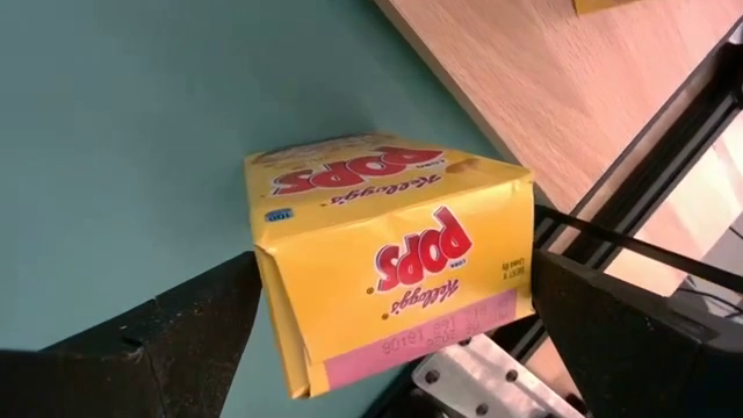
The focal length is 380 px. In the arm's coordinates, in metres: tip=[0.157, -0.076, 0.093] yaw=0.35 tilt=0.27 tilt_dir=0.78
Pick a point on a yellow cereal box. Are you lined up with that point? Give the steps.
Yellow cereal box: pixel (392, 216)
Where the gripper would land: (405, 273)
Error right in the picture ≈ -0.007 m
Error up in the picture ≈ 0.019 m
Picture right, in the arm's axes = (cos(yaw), sin(yaw)) = (cos(0.35), sin(0.35)) = (0.939, 0.343)
Picture up, in the arm's axes = (-sin(yaw), cos(yaw)) = (-0.343, 0.939)
Move = error right × picture right + error up × picture up = -0.007 × (0.939, 0.343) + 0.019 × (-0.343, 0.939) = (-0.013, 0.015) m
Target = tip + move = (0.157, -0.076) + (-0.013, 0.015) = (0.144, -0.061) m
Length of the move = √((-0.013)² + 0.015²) = 0.01985 m
Lined up (within 0.02 m)? 0.01985 < 0.02, so yes
